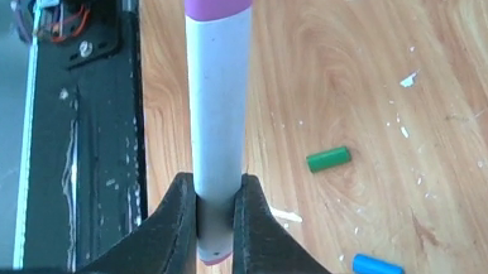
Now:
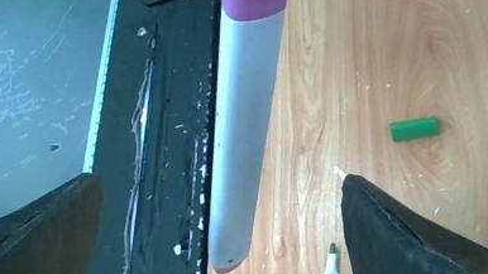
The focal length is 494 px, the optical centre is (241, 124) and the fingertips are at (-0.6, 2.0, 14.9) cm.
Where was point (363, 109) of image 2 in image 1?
[281, 146]
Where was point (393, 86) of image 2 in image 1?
[305, 122]
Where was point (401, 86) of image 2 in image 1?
[312, 122]
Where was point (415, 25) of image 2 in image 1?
[317, 67]
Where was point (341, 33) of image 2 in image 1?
[254, 78]
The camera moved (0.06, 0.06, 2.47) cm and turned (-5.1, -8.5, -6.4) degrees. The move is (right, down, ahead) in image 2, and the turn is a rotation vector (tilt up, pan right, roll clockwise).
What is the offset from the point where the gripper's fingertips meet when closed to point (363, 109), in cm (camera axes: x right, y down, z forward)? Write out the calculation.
Same point in image 1: (281, 146)
Lens distortion: small
With the camera's turn undone = (281, 146) rotated by (5.1, 8.5, 6.4) degrees = (356, 111)
Shift in x = 356 − 363 = -7 px, too small to triangulate
Estimated depth ≈ 35.3 cm
Right of the camera = (x − centre x) × depth / focal length = (363 − 241) × 35.3 / 494 = 8.7 cm
Down from the camera = (y − centre y) × depth / focal length = (109 − 124) × 35.3 / 494 = -1.1 cm
Offset = (right, down, depth) − fingertips = (8.7, -1.1, 35.3) − (-0.6, 2.0, 14.9) = (9.3, -3.1, 20.4) cm
Between the fingers? no
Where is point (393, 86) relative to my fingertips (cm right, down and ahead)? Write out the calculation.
Same point in image 1: (305, 122)
Lens distortion: small
With the camera's turn undone = (305, 122) rotated by (5.1, 8.5, 6.4) degrees = (384, 89)
Shift in x = 384 − 393 = -9 px, too small to triangulate
Estimated depth ≈ 34.9 cm
Right of the camera = (x − centre x) × depth / focal length = (393 − 241) × 34.9 / 494 = 10.7 cm
Down from the camera = (y − centre y) × depth / focal length = (86 − 124) × 34.9 / 494 = -2.7 cm
Offset = (right, down, depth) − fingertips = (10.7, -2.7, 34.9) − (-0.6, 2.0, 14.9) = (11.3, -4.7, 20.0) cm
Between the fingers? no
